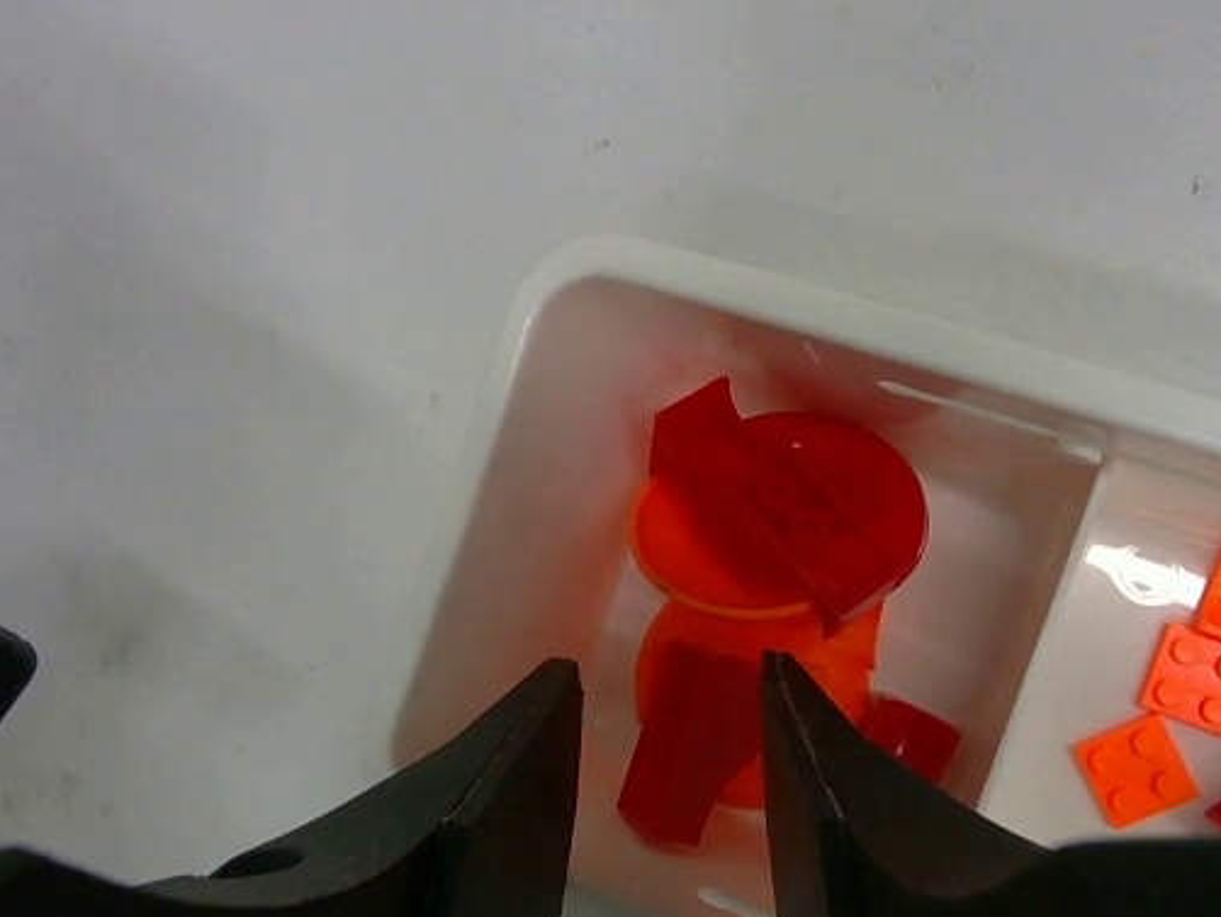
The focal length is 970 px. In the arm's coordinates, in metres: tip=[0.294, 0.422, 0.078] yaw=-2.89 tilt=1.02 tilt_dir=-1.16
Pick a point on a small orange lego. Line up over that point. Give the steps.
Small orange lego: pixel (1139, 777)
Where the gripper would land: (697, 675)
Offset right in the picture ≈ 0.074 m
Offset up in the picture ≈ -0.019 m
Picture right, in the arm's axes = (cos(yaw), sin(yaw)) = (cos(-2.89), sin(-2.89)) = (-0.969, -0.249)
Picture up, in the arm's axes = (-sin(yaw), cos(yaw)) = (0.249, -0.969)
Move = offset right × picture right + offset up × picture up = 0.074 × (-0.969, -0.249) + (-0.019) × (0.249, -0.969) = (-0.076, 0.000) m
Target = tip + move = (0.294, 0.422) + (-0.076, 0.000) = (0.218, 0.422) m
Distance to move = √((-0.076)² + 0.000²) = 0.076 m
Lined up to begin with (within 0.02 m)? 0.076 ≥ 0.02, so no
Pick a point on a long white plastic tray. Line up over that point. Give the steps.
Long white plastic tray: pixel (1090, 490)
Where the gripper would land: (697, 675)
Offset right in the picture ≈ 0.063 m
Offset up in the picture ≈ 0.026 m
Picture right, in the arm's axes = (cos(yaw), sin(yaw)) = (cos(-2.89), sin(-2.89)) = (-0.969, -0.249)
Picture up, in the arm's axes = (-sin(yaw), cos(yaw)) = (0.249, -0.969)
Move = offset right × picture right + offset up × picture up = 0.063 × (-0.969, -0.249) + 0.026 × (0.249, -0.969) = (-0.055, -0.041) m
Target = tip + move = (0.294, 0.422) + (-0.055, -0.041) = (0.239, 0.381) m
Distance to move = √((-0.055)² + (-0.041)²) = 0.069 m
Lined up to begin with (within 0.02 m)? 0.069 ≥ 0.02, so no
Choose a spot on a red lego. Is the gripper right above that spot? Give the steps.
Red lego: pixel (923, 740)
Where the gripper would land: (697, 675)
Offset right in the picture ≈ 0.036 m
Offset up in the picture ≈ -0.012 m
Picture right, in the arm's axes = (cos(yaw), sin(yaw)) = (cos(-2.89), sin(-2.89)) = (-0.969, -0.249)
Picture up, in the arm's axes = (-sin(yaw), cos(yaw)) = (0.249, -0.969)
Move = offset right × picture right + offset up × picture up = 0.036 × (-0.969, -0.249) + (-0.012) × (0.249, -0.969) = (-0.038, 0.003) m
Target = tip + move = (0.294, 0.422) + (-0.038, 0.003) = (0.256, 0.425) m
Distance to move = √((-0.038)² + 0.003²) = 0.038 m
Lined up (within 0.02 m)? 0.038 ≥ 0.02, so no
